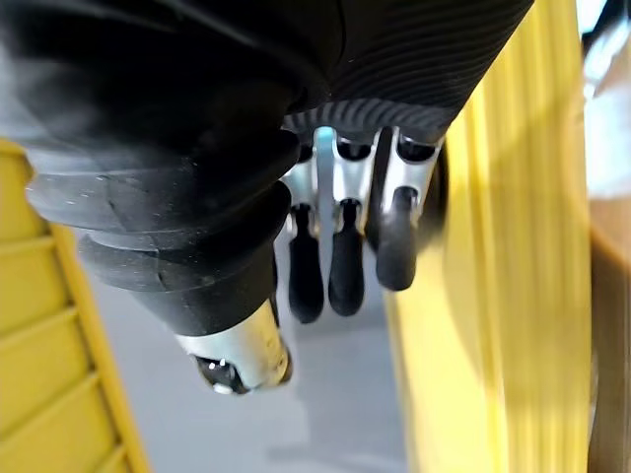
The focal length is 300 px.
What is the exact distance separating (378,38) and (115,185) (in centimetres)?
6.3

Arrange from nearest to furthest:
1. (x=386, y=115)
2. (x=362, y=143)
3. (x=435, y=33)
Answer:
(x=435, y=33) → (x=386, y=115) → (x=362, y=143)

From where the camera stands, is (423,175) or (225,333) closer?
(225,333)

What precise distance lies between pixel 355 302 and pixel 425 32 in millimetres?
96

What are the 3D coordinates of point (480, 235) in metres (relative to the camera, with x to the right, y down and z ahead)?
(0.081, -0.006, 0.140)

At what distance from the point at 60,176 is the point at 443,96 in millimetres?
97

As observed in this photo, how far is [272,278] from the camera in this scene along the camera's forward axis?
8.0 centimetres

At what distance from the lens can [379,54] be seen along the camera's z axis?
0.235 feet

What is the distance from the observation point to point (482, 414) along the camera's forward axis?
0.543ft

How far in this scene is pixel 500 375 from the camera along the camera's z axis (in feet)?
0.537

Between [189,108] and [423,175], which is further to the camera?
[423,175]

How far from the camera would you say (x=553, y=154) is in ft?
0.460

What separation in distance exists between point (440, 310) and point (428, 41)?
0.142 m

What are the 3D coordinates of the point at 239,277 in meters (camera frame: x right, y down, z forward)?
(-0.017, 0.007, 0.074)

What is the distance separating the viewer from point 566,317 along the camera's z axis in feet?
0.516

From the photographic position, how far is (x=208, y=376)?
0.271 feet

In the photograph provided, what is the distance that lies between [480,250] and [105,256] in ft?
0.447

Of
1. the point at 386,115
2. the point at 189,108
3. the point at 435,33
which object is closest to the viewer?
the point at 189,108

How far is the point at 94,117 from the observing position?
4.5 centimetres

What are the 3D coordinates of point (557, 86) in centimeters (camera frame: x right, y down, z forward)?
(11.4, -7.5, 13.5)

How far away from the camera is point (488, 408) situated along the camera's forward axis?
6.57 inches

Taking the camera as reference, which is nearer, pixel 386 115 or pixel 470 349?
pixel 386 115

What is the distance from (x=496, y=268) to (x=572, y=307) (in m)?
0.048
